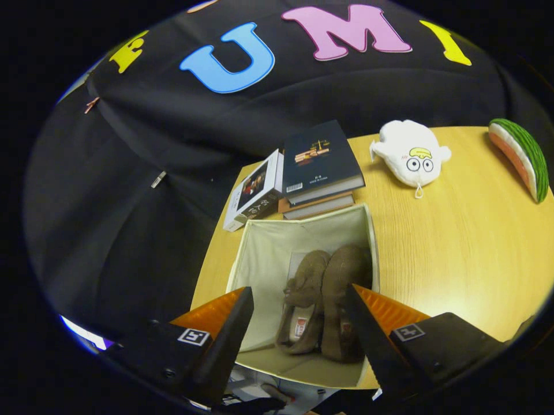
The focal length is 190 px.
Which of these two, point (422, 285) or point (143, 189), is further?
point (143, 189)

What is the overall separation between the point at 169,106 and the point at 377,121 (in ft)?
2.850

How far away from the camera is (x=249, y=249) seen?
30.4 centimetres

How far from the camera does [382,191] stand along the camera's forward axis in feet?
1.347

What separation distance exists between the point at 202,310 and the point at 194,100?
83.1 centimetres

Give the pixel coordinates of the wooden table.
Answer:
[462,253]

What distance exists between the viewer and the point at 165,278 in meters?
0.818

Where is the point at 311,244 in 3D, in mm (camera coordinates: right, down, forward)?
(64, 79, 340)

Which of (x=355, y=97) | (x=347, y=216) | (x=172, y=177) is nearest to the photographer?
(x=347, y=216)

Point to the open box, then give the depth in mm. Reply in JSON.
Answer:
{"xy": [272, 253], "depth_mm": 354}

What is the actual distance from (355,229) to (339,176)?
0.136 metres

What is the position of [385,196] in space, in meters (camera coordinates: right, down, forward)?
(0.256, -0.033, 0.398)

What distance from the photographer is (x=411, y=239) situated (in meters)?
0.304

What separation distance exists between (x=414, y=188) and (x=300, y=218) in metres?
0.290

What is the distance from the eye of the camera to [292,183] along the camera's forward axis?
0.411 metres

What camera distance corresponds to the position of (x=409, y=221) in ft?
1.076

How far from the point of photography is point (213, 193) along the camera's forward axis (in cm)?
107.9

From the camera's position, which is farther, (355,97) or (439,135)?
(355,97)

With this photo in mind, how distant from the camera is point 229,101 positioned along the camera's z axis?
0.620 meters
